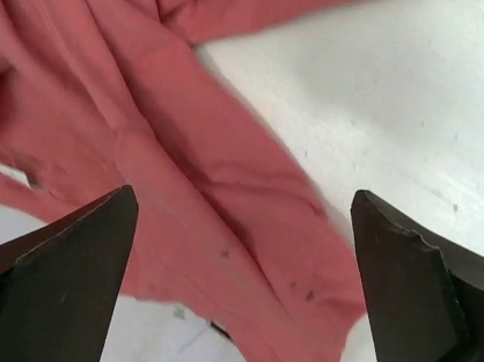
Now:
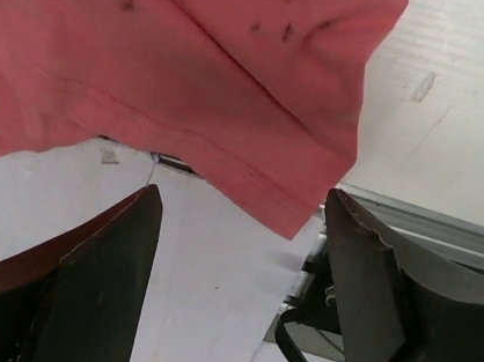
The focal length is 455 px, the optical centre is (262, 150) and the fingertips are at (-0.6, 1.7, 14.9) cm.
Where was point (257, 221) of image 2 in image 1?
out of view
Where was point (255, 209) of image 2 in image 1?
out of view
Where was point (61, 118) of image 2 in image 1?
[161, 287]
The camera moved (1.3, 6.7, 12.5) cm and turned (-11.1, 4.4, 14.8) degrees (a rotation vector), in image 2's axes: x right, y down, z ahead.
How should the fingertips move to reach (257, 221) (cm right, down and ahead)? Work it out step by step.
Match in image 1: out of view, so can't triangulate
Depth by eye ≈ 23.7 cm
Right of the camera = (x − centre x) × depth / focal length = (257 − 262) × 23.7 / 455 = -0.3 cm
Down from the camera = (y − centre y) × depth / focal length = (221 − 150) × 23.7 / 455 = 3.7 cm
From the fingertips = (right, down, depth) − fingertips = (-0.3, 3.7, 23.7) − (-0.6, 1.7, 14.9) = (0.3, 2.0, 8.8) cm
Is that point where the fingertips would close? no
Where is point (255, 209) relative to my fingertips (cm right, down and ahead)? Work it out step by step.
Match in image 1: out of view, so can't triangulate
Depth by eye ≈ 22.2 cm
Right of the camera = (x − centre x) × depth / focal length = (255 − 262) × 22.2 / 455 = -0.3 cm
Down from the camera = (y − centre y) × depth / focal length = (209 − 150) × 22.2 / 455 = 2.9 cm
From the fingertips = (right, down, depth) − fingertips = (-0.3, 2.9, 22.2) − (-0.6, 1.7, 14.9) = (0.3, 1.2, 7.3) cm
Is that point where the fingertips would close? no
